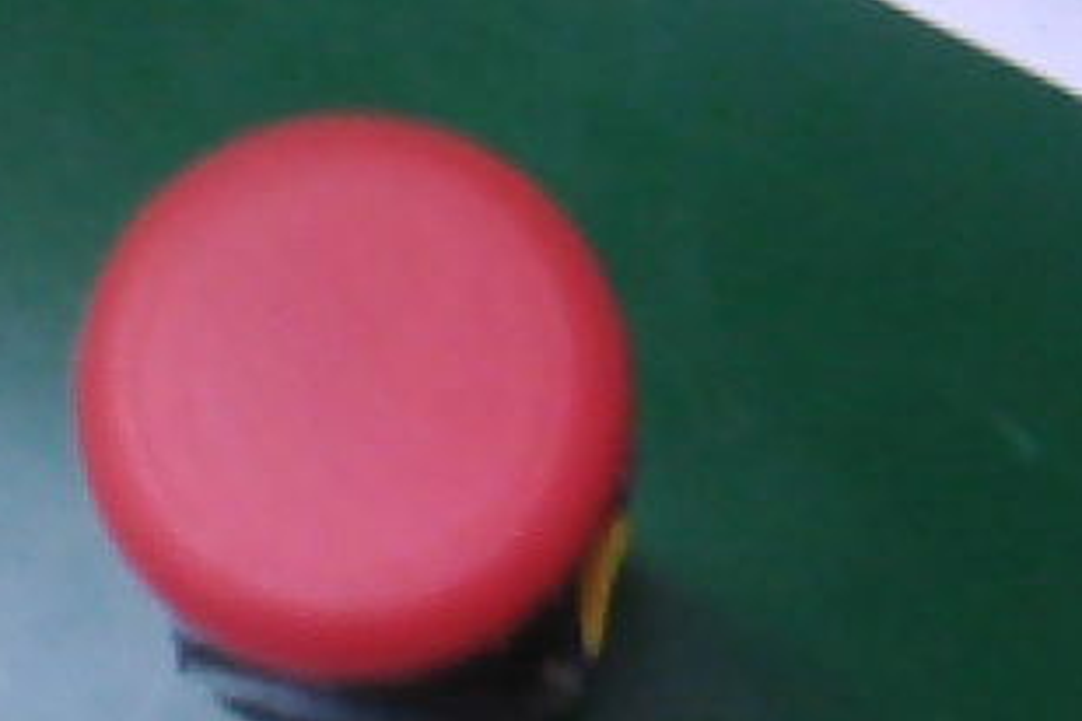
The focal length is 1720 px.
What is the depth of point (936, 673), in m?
0.18
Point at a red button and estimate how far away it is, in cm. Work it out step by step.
Pixel: (355, 355)
Edges: (355, 117), (355, 680)
Size in the image = 680 - 117 = 563 px
Physical size: about 3.6 cm
Depth = focal length * physical size / size in the image = 1720 * 3.6 / 563 = 11.0 cm
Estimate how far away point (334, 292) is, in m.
0.10
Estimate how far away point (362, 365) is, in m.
0.10
